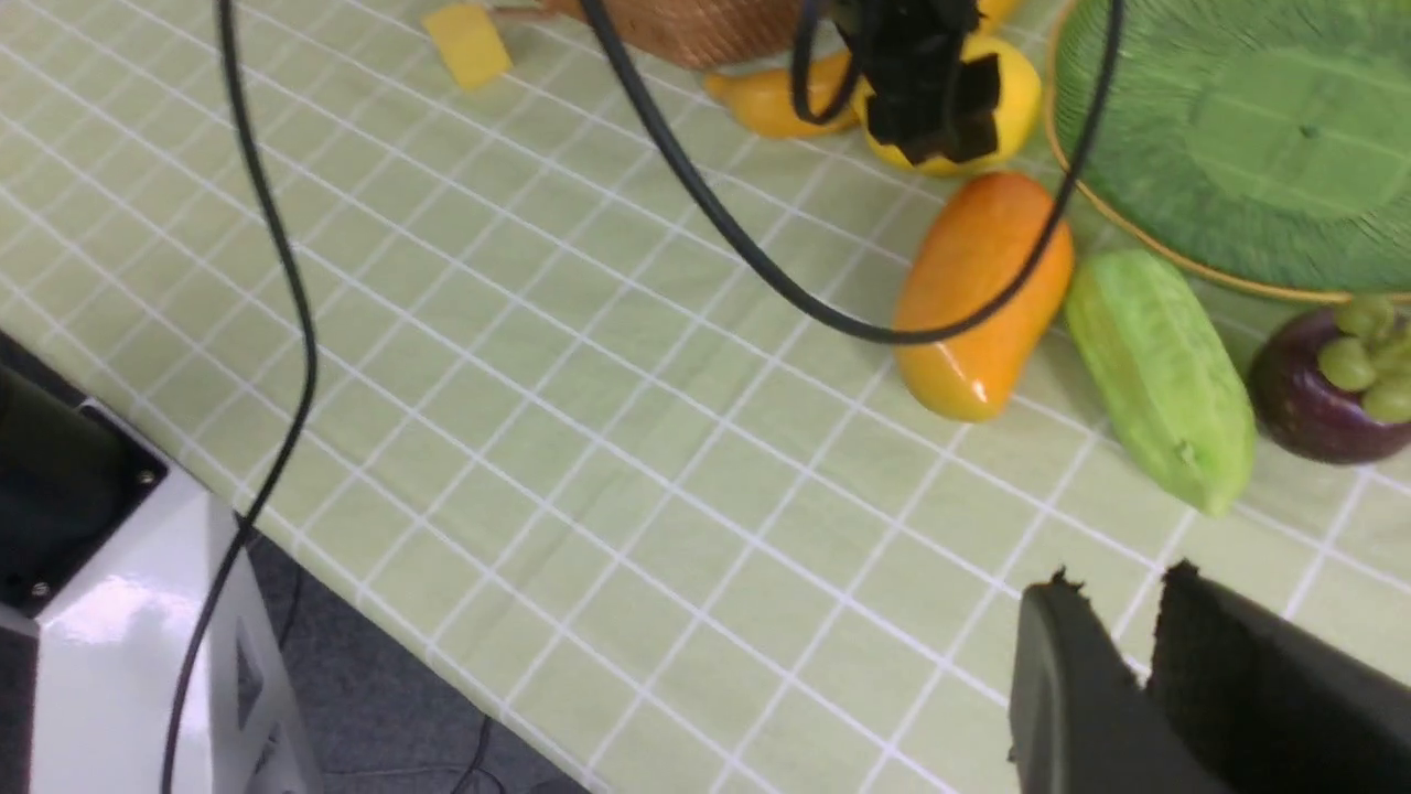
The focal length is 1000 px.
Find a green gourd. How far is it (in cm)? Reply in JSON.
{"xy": [1149, 343], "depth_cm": 39.5}
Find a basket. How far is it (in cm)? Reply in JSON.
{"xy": [708, 34], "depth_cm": 55.7}
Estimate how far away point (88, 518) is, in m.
0.506
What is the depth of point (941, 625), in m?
0.407
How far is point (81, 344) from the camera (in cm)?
58.7
